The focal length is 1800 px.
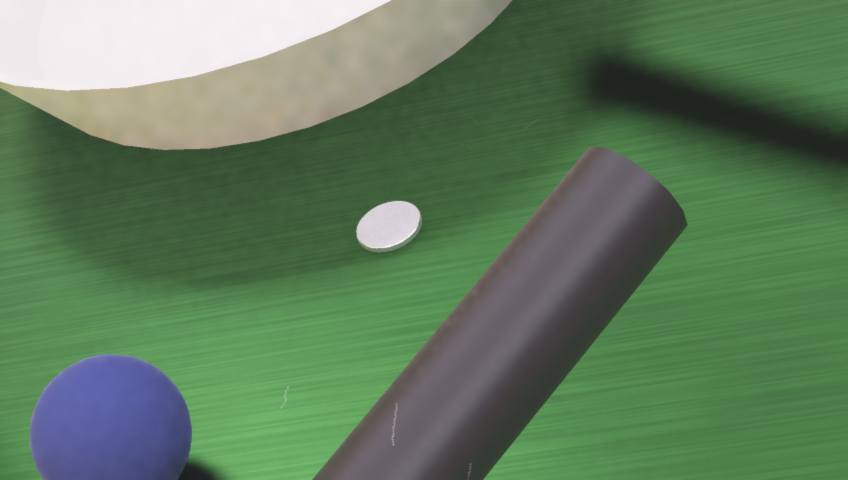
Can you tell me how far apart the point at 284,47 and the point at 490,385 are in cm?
23.5

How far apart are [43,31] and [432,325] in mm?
234

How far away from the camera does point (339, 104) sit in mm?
545

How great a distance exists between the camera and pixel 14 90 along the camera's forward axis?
547 mm

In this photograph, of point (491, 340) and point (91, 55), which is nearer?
point (491, 340)

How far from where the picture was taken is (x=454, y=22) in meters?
0.54

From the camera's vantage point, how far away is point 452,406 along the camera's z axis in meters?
0.29

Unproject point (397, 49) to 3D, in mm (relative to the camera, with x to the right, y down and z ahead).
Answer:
(-8, -56, 531)

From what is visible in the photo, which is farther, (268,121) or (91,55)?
(91,55)

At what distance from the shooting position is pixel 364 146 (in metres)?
0.54

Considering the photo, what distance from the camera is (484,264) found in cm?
48.2

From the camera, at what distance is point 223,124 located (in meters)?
0.54

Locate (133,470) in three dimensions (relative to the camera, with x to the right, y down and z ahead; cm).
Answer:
(-7.0, 5.5, 43.1)

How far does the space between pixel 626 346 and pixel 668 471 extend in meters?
0.04

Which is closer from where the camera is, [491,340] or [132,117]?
[491,340]

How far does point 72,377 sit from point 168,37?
0.648 feet

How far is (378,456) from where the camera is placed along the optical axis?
284 mm
